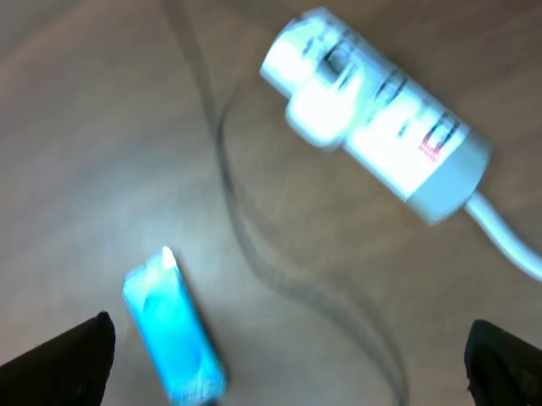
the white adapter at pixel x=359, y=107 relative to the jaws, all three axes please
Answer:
I can touch the white adapter at pixel x=359, y=107 with my fingertips by moving 0.052 metres right, 0.020 metres up and 0.214 metres forward.
